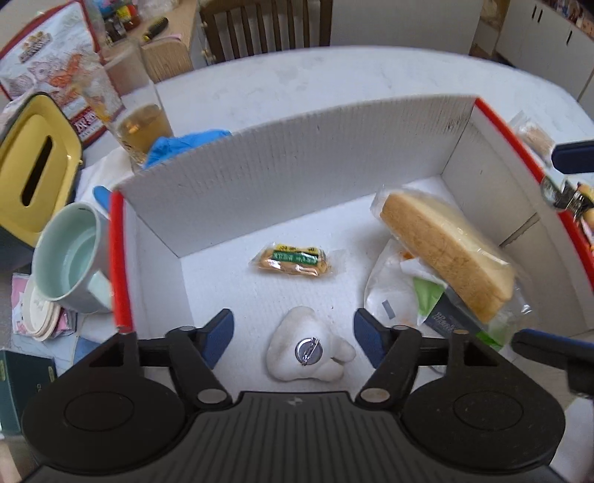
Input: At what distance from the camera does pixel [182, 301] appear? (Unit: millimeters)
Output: Its depth is about 205 millimeters.
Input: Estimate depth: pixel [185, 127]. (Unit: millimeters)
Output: Looks like 314 millimeters.
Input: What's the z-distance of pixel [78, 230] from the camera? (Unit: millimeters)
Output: Somewhere near 199 millimeters.
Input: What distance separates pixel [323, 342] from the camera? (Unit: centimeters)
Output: Looks like 17.8 centimeters.
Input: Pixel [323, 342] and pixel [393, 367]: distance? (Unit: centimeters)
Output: They're about 11.0 centimeters apart.
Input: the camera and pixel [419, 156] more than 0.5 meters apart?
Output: no
